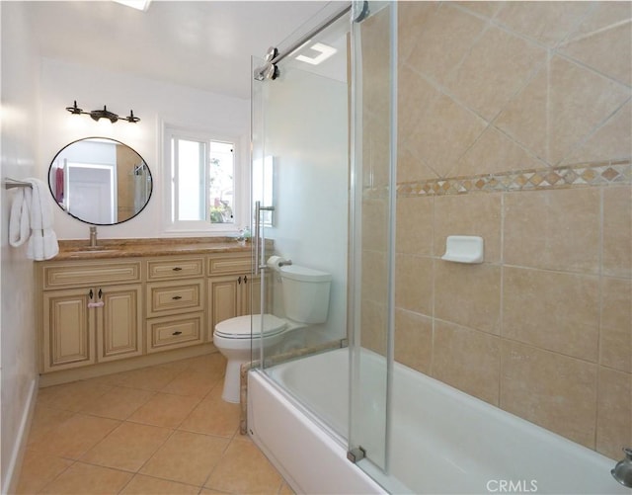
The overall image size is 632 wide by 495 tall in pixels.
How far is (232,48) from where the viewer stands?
2439mm

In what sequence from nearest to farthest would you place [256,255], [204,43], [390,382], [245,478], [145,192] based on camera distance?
[390,382] → [245,478] → [256,255] → [204,43] → [145,192]

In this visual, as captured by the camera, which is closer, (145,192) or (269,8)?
(269,8)

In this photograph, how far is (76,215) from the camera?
275 centimetres

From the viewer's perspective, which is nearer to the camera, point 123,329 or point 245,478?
point 245,478

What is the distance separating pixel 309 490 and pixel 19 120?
2.01m

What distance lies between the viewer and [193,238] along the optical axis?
324cm

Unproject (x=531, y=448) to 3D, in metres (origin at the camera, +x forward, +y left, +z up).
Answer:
(1.27, -0.76, -0.71)

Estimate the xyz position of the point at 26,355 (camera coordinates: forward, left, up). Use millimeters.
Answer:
(1797, 1450, -538)

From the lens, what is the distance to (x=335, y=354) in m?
1.77

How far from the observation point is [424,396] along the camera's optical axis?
164 centimetres

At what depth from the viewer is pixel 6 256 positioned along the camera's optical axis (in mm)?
1310

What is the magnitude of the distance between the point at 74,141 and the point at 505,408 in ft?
10.7

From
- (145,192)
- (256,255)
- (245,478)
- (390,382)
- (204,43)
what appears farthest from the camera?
(145,192)

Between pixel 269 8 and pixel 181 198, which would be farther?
pixel 181 198

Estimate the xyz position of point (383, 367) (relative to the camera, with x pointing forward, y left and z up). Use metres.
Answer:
(1.06, -0.20, -0.35)

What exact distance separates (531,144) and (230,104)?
2.80m

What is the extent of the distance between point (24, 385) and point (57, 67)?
7.35 ft

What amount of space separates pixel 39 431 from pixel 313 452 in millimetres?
1506

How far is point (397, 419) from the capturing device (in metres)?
1.65

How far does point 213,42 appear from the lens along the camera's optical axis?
92.8 inches

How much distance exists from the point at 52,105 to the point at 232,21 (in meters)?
1.57

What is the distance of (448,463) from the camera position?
4.68 feet
